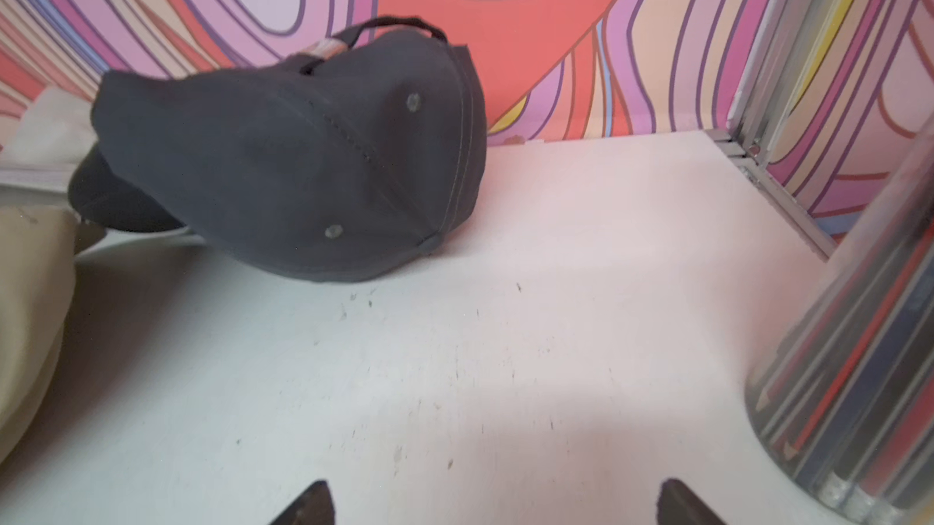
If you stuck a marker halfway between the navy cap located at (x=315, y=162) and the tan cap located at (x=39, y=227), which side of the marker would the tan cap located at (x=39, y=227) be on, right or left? Left.
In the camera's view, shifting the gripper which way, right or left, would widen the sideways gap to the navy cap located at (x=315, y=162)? Right.
